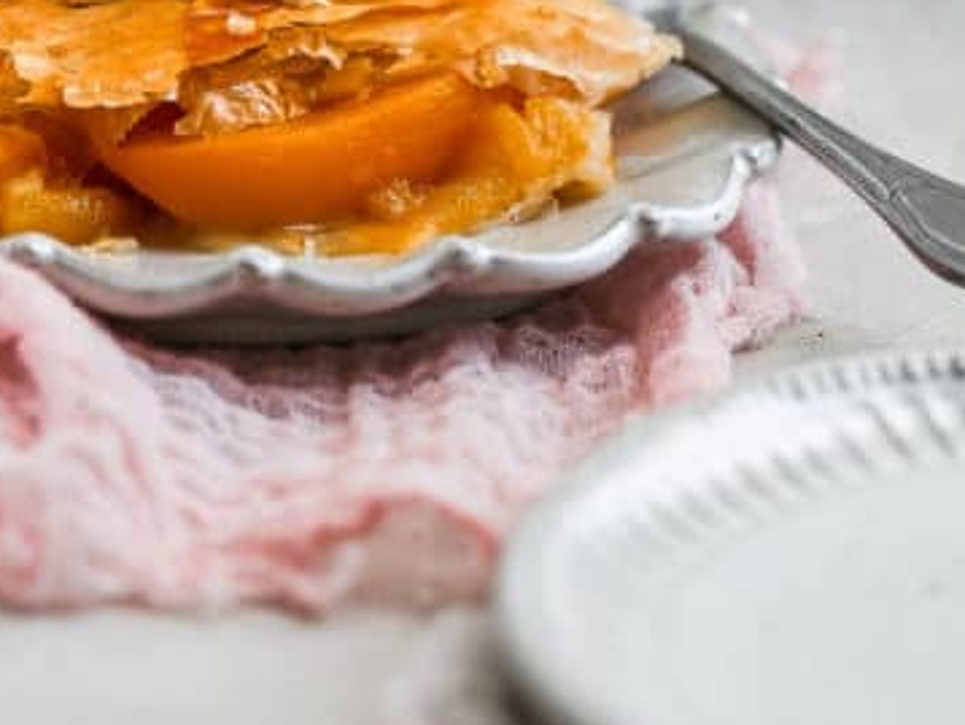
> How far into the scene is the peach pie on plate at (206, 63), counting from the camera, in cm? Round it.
About 86 centimetres.
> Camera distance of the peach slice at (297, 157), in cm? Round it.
About 86 centimetres.
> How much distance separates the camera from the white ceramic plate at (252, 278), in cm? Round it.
About 83 centimetres.
